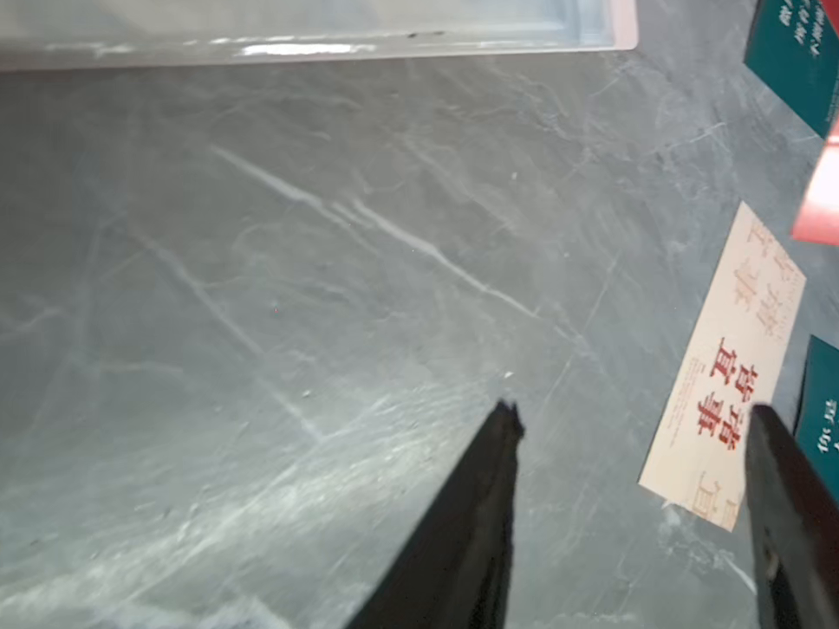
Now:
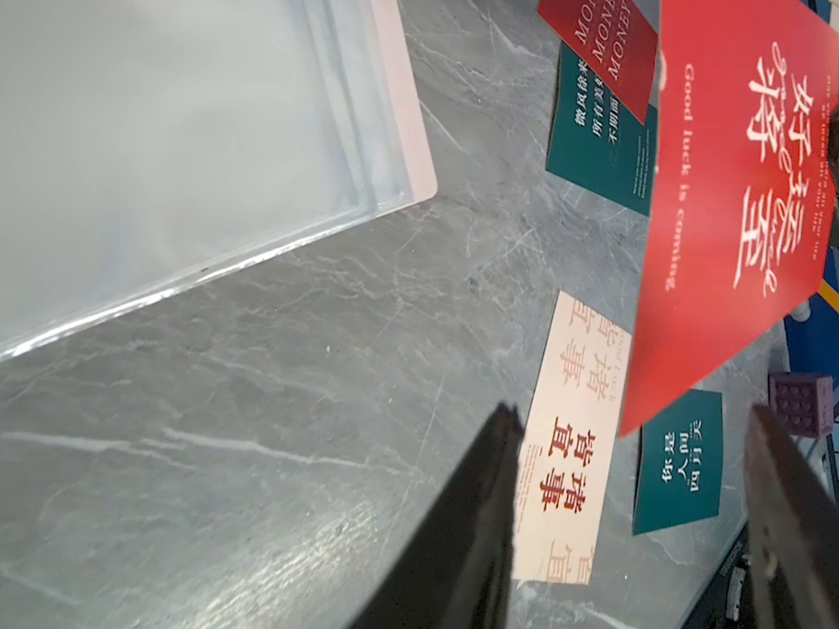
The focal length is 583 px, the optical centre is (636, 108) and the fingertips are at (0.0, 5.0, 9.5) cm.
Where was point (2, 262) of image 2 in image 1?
out of view
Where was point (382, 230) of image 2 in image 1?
[580, 67]
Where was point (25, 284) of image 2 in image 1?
out of view
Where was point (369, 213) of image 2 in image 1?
[571, 43]
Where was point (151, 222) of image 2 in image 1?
out of view
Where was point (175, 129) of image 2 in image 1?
out of view
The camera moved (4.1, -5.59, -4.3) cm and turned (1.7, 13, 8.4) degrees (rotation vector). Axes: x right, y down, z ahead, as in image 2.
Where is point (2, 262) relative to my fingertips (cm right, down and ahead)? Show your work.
Same point in image 1: out of view, so can't triangulate
Estimated depth: about 15.9 cm
Right of the camera: about -17.3 cm
Down from the camera: about 4.0 cm
Offset = (right, down, depth) - fingertips = (-17.3, 4.0, 15.9) - (0.0, 5.0, 9.5) = (-17.3, -1.0, 6.4) cm
Between the fingers? no
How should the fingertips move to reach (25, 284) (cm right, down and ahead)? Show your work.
Same point in image 1: out of view, so can't triangulate
Estimated depth: about 16.3 cm
Right of the camera: about -17.1 cm
Down from the camera: about 4.6 cm
Offset = (right, down, depth) - fingertips = (-17.1, 4.6, 16.3) - (0.0, 5.0, 9.5) = (-17.1, -0.4, 6.8) cm
Between the fingers? no
